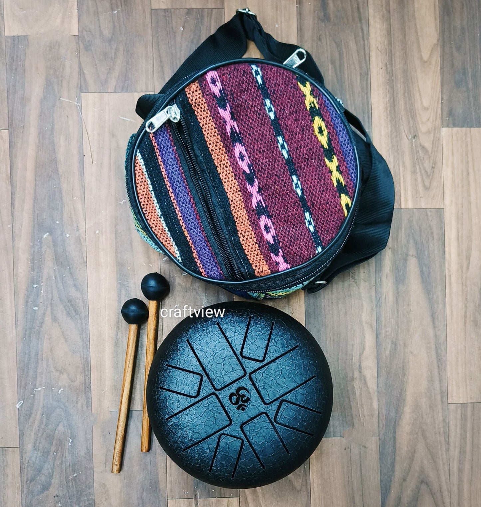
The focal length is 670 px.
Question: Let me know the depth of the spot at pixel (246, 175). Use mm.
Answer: It's about 545 mm away.

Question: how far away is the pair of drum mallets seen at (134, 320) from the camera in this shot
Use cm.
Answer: Close to 60.4 cm.

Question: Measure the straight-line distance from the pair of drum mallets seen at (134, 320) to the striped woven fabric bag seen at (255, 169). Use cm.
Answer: Just about 17.7 cm.

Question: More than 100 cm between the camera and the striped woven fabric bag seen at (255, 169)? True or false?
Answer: False

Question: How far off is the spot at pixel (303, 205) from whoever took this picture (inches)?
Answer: Depth: 21.6 in.

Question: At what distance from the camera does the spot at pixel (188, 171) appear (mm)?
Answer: 545 mm from the camera.

